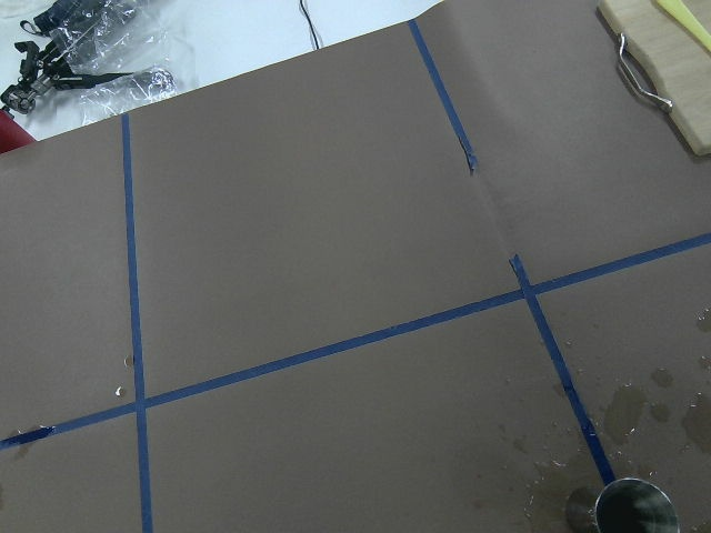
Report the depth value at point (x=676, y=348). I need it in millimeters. 455 mm
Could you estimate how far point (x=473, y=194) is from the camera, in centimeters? 55.1 cm
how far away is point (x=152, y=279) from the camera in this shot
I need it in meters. 0.579 m
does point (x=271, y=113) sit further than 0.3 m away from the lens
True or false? true
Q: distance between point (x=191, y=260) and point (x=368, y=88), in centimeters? 29.7 cm
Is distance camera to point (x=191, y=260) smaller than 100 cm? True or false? true
